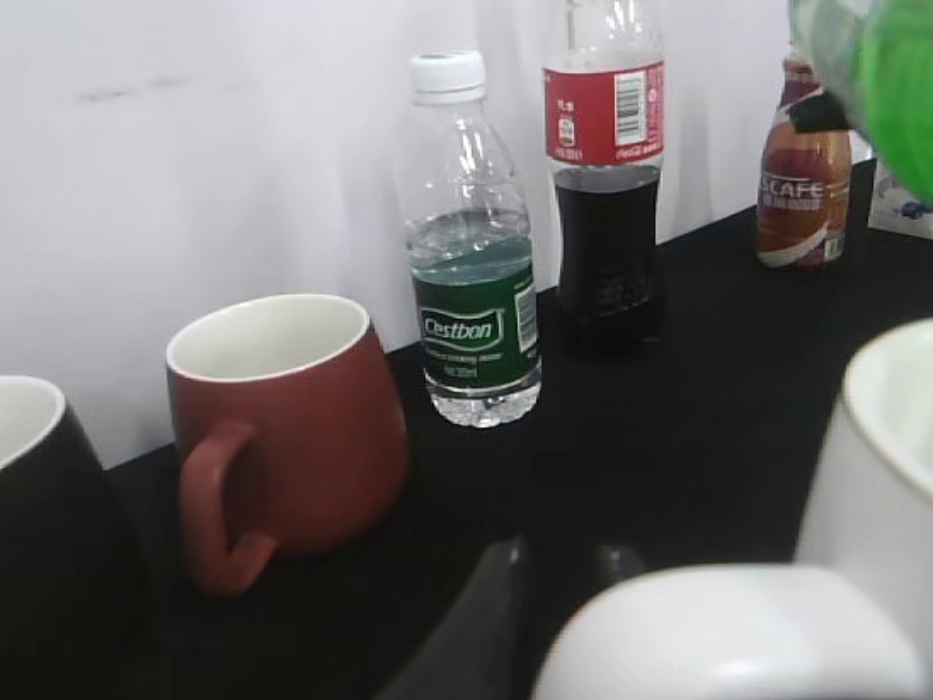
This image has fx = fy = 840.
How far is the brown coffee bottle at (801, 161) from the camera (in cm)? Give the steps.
True span ≈ 4.9 cm
Edges: (763, 158), (849, 165)
Span in pixels = √((849 − 763)² + (165 − 158)²) = 86 px
Distance from the camera = focal length × true span ÷ span in pixels = 840 × 4.9 ÷ 86 = 47.9 cm
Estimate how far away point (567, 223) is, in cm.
43.7
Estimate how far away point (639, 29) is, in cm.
39.4
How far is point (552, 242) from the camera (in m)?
0.520
